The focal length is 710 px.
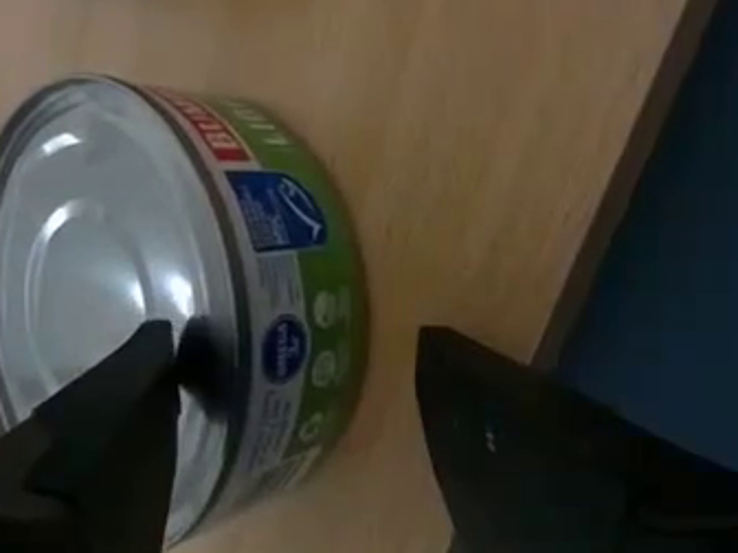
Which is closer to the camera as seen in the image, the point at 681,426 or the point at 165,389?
the point at 165,389

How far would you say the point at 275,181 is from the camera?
114 millimetres

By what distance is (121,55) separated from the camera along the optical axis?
0.158m

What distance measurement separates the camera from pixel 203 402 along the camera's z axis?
0.105 m

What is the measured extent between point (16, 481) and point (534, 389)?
0.194ft

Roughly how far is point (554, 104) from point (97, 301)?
8.0cm

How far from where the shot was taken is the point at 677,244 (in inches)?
5.47

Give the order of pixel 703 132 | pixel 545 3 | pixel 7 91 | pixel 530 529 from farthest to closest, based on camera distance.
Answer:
pixel 7 91 → pixel 703 132 → pixel 545 3 → pixel 530 529

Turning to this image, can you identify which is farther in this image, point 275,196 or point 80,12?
point 80,12

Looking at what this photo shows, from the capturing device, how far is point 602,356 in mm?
148

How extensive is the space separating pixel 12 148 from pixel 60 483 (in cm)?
9.4

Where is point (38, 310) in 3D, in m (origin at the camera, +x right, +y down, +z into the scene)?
(-0.065, 0.007, 0.131)

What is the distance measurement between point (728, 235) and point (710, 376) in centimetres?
2.5

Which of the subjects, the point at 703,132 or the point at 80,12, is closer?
the point at 703,132

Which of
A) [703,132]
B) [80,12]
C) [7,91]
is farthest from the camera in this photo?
[7,91]

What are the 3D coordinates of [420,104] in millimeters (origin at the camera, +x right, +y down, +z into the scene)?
(8, -28, 115)

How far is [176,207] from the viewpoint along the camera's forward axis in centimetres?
10.5

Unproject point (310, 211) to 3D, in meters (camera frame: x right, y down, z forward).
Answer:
(-0.010, -0.011, 0.117)

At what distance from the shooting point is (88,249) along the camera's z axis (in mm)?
120

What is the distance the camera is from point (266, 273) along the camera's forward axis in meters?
0.106

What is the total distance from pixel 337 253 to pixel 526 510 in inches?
2.08

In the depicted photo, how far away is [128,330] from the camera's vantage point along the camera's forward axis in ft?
0.380

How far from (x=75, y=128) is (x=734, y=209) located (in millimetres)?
115
